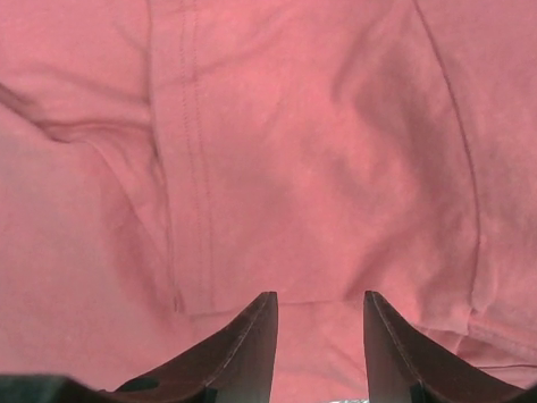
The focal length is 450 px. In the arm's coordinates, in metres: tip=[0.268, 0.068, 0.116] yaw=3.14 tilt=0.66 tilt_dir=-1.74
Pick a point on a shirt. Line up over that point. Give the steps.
Shirt: at (301, 137)
Going straight down, the gripper lands at: (298, 237)
Offset right in the picture ~ 0.002 m
Offset up in the picture ~ 0.054 m
Picture right, in the arm's axes = (cos(yaw), sin(yaw)) = (cos(3.14), sin(3.14)) = (-1.000, 0.002)
Picture up, in the arm's axes = (-sin(yaw), cos(yaw)) = (-0.002, -1.000)
Move = offset right * picture right + offset up * picture up = 0.002 * (-1.000, 0.002) + 0.054 * (-0.002, -1.000) = (-0.002, -0.054) m
Goal = tip + move = (0.268, 0.068) + (-0.002, -0.054) = (0.266, 0.014) m
Distance to move = sqrt((-0.002)**2 + (-0.054)**2) = 0.054 m
Already lined up (within 0.02 m)? 0.054 >= 0.02, so no
